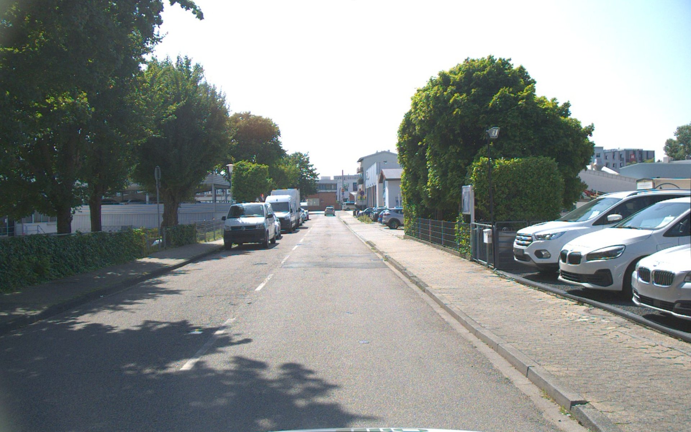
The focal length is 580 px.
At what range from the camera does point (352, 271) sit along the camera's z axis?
50.3ft

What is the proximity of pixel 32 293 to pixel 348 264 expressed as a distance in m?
8.48

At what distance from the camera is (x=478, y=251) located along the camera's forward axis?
629 inches

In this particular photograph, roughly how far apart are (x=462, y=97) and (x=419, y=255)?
501 centimetres

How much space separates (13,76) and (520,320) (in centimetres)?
910

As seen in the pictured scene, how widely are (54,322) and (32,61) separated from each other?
4.83 metres

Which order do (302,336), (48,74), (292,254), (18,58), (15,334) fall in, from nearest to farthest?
(302,336) → (15,334) → (18,58) → (48,74) → (292,254)

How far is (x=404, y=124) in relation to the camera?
24437 millimetres

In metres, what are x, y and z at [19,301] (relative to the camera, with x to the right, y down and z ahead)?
(-6.16, 1.57, 10.79)

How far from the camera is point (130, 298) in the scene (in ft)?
37.3

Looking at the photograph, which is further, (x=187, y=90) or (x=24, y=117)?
(x=187, y=90)

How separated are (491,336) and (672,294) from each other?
83.7 inches

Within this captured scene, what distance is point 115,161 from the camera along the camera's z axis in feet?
62.6

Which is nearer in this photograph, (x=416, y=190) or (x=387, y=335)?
(x=387, y=335)

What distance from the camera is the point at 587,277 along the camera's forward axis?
9.20 meters

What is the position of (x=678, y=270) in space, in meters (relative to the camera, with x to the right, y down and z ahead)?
(3.77, 0.64, 6.69)

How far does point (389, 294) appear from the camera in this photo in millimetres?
11187

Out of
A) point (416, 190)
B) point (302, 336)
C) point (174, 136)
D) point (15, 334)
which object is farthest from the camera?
point (416, 190)

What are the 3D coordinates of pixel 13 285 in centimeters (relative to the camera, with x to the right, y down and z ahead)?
(-701, 144, 1207)

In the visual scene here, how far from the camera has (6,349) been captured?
23.7 ft

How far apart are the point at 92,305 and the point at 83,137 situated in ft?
21.2

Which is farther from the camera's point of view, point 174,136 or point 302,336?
point 174,136

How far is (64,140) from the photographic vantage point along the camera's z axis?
50.9ft
